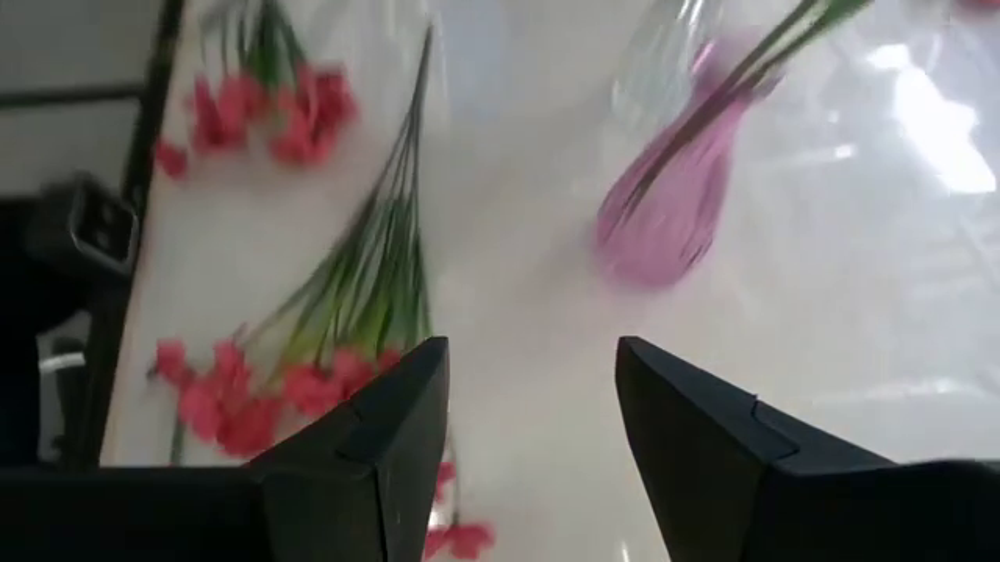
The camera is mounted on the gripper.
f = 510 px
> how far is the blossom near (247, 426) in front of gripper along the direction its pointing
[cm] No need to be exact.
13
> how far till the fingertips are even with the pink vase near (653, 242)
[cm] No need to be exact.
23
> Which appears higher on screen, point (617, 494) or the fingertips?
the fingertips
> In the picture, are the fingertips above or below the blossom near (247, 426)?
above
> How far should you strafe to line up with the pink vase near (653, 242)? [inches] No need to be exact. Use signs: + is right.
+4
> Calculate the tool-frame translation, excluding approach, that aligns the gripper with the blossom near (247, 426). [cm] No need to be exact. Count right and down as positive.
[-15, +11]
